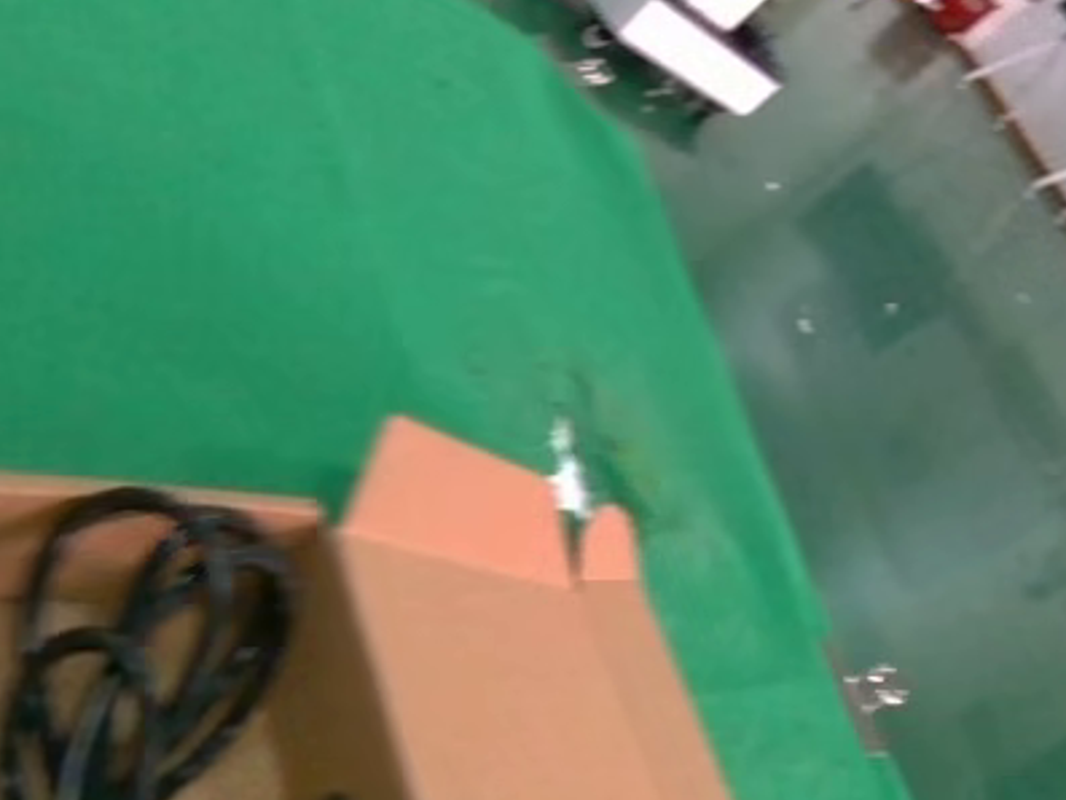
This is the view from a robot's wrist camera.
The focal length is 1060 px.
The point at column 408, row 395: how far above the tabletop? 0.0 centimeters
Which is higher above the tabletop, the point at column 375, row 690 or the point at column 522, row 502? The point at column 375, row 690
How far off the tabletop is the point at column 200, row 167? 0.0 centimeters
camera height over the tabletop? 30.4 centimeters
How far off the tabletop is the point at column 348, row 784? 3.0 centimeters
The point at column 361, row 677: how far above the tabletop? 4.8 centimeters
